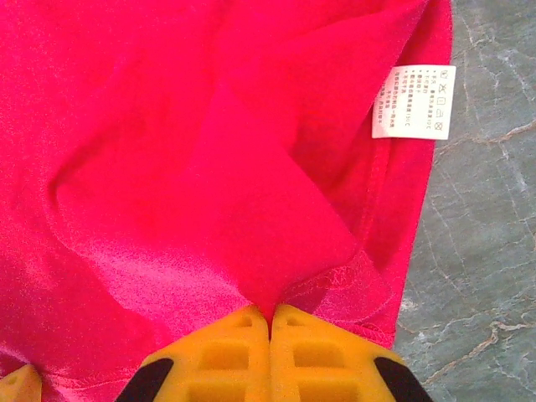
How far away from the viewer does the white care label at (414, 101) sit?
about 13.5 centimeters
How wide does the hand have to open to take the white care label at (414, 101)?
about 3.1 centimeters
